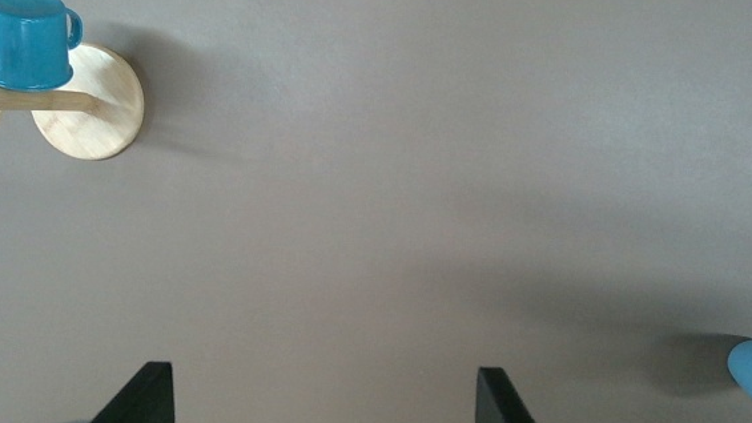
[request] From the camera's perspective on the wrist, up or down to point at the blue cup at (27, 39)?
[reply] Move up in the image.
[request] What's the along-axis gap between the gripper tips and the blue cup at (27, 39)?
[reply] It's 28.7 cm.
[request] Which way should the end effector shift to line up with the blue cup at (27, 39), left or right?
[reply] Left, judging by the image.
